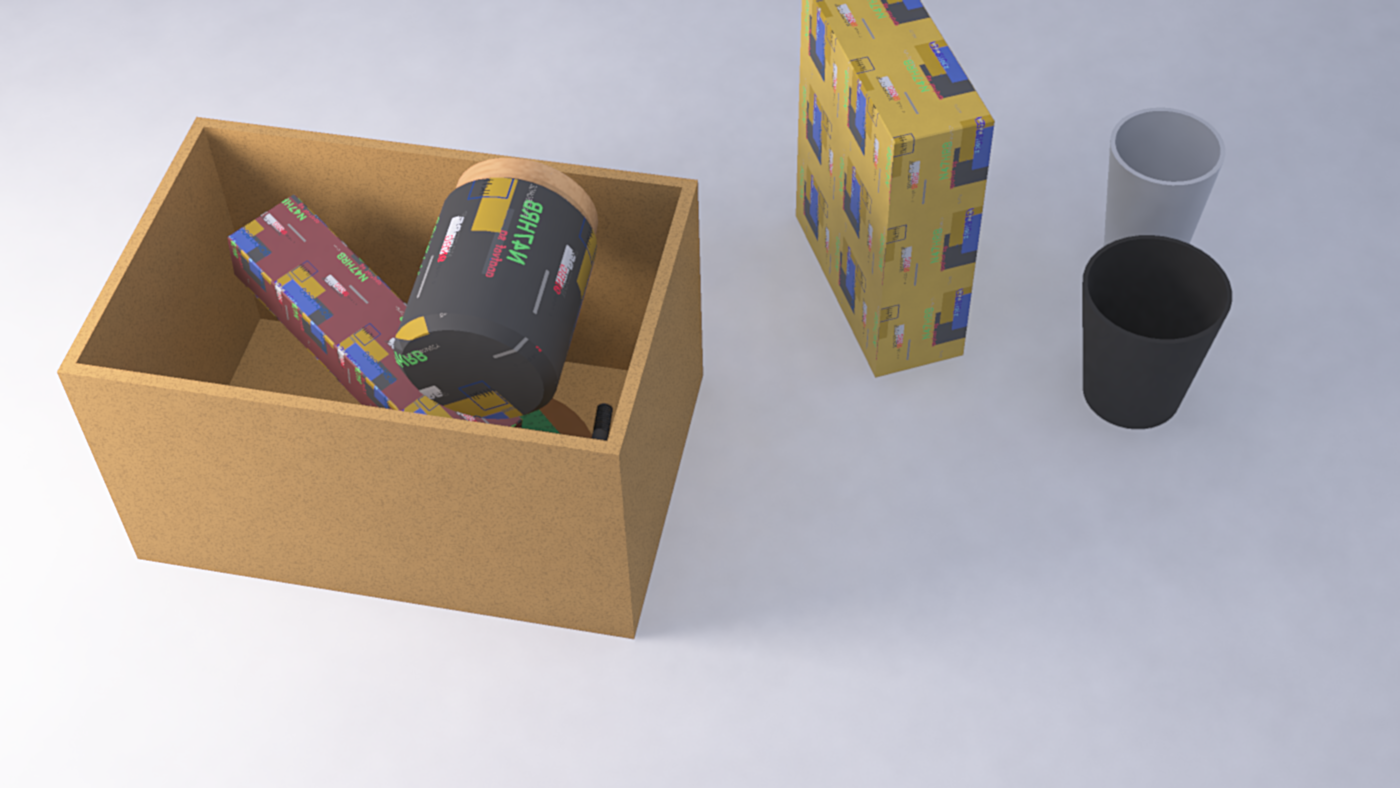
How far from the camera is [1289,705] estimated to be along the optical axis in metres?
1.03

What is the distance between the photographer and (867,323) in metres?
1.17

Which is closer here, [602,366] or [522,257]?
[522,257]

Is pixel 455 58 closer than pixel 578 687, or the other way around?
pixel 578 687

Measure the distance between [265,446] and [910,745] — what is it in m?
0.38

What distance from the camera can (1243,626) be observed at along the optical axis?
106.6 centimetres

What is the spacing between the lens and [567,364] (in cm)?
119.7

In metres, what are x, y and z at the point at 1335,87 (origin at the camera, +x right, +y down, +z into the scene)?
(0.457, -0.220, 1.355)

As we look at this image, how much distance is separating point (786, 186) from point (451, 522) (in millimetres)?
406

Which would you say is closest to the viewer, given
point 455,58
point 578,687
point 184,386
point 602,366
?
point 184,386

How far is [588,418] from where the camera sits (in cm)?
116.8

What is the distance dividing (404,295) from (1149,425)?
46.8 centimetres

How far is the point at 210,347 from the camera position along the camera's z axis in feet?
3.79

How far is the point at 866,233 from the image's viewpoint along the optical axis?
1128 mm

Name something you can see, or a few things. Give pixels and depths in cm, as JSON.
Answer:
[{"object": "box", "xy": [891, 176], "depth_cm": 105.4}]

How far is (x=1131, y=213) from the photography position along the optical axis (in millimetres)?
1177

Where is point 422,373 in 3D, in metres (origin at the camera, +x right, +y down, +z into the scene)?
(-0.147, -0.011, 0.997)

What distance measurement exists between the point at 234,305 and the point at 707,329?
0.981 ft
